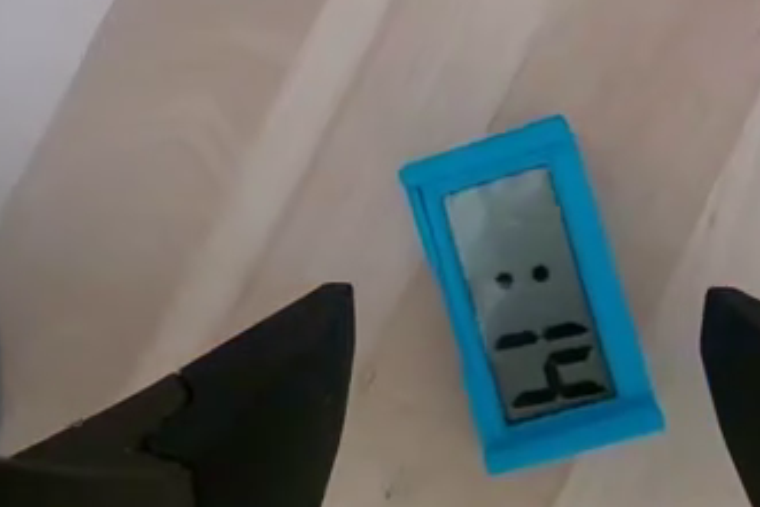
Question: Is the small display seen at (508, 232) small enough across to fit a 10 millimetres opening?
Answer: Nope

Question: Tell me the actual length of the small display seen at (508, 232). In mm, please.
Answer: 46 millimetres

